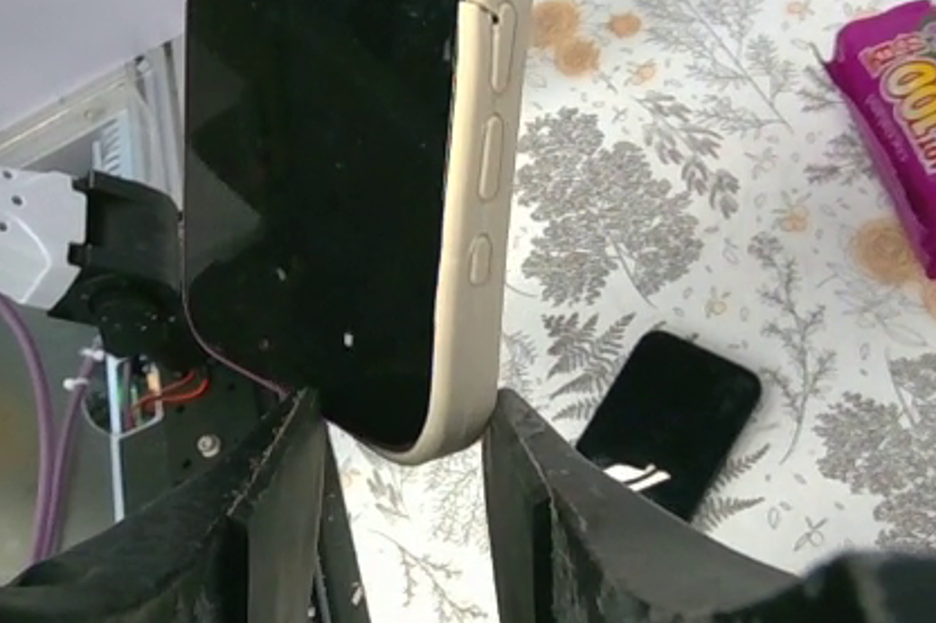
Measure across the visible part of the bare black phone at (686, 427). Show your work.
Physical size ≈ 6.9 cm
Endpoints: (613, 385), (728, 451)
Apparent size = √((728 - 613)² + (451 - 385)²) = 133 px
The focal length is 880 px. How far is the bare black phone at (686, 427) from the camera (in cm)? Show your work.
Depth = focal length × physical size / apparent size = 880 × 6.9 / 133 = 45.7 cm
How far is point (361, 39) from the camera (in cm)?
12.2
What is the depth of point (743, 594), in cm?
6.6
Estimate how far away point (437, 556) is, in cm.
49.0
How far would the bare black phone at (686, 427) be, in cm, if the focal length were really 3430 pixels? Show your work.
Depth = focal length × physical size / apparent size = 3430 × 6.9 / 133 = 177.9 cm
